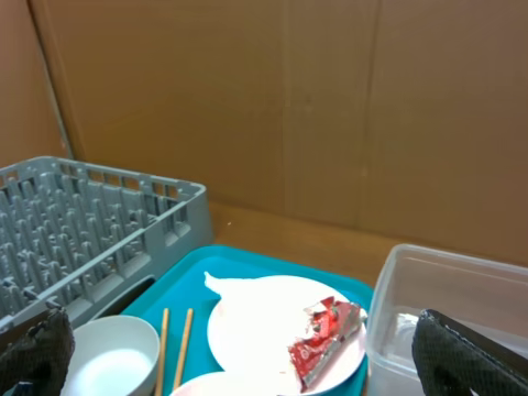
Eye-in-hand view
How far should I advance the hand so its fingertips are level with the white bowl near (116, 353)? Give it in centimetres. The white bowl near (116, 353): 23.2 centimetres.
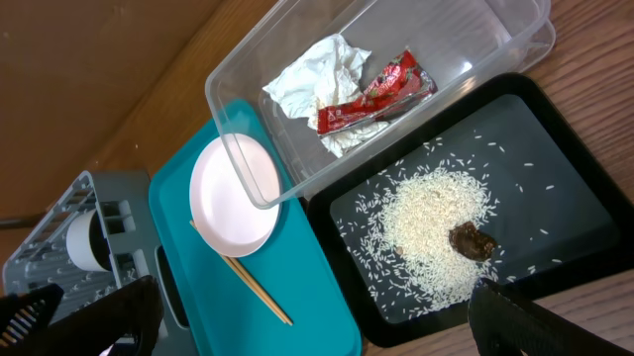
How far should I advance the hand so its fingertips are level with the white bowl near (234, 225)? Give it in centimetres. The white bowl near (234, 225): 35.5 centimetres.
